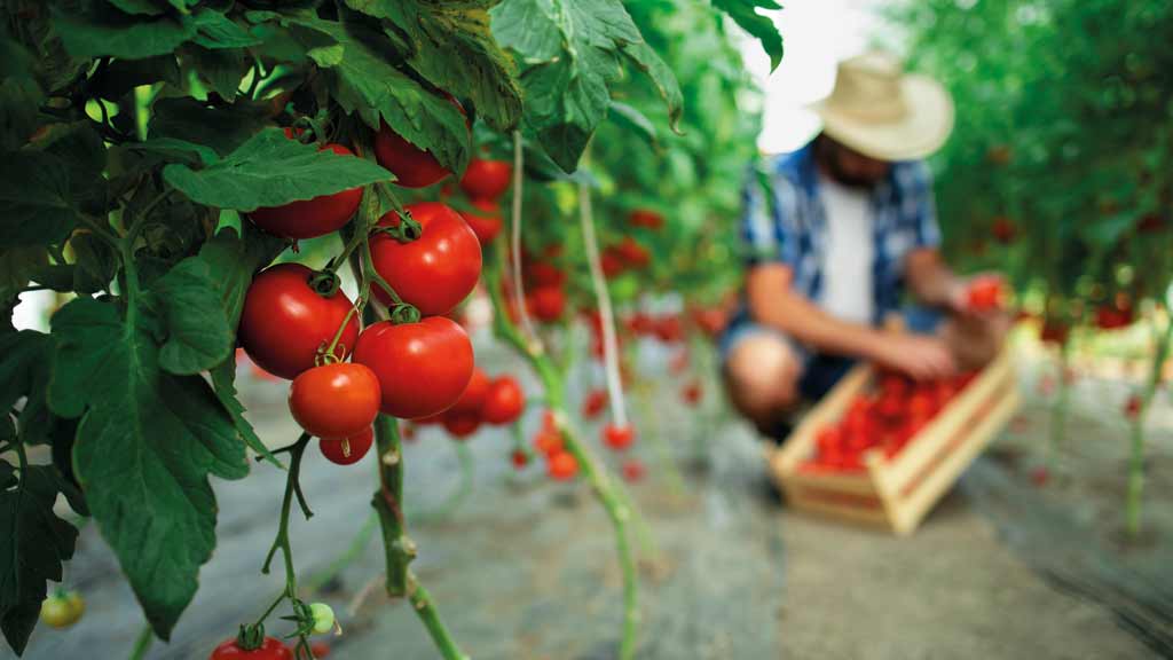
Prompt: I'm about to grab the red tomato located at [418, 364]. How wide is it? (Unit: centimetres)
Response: 6.9 cm.

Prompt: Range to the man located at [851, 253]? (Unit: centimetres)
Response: 194.1 cm.

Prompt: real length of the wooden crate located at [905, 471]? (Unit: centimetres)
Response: 44.2 cm.

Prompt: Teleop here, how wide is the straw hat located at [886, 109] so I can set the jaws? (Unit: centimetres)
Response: 26.3 cm.

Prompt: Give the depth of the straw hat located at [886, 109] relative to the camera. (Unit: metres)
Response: 1.825 m.

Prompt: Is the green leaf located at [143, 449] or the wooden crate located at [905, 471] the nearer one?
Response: The green leaf.

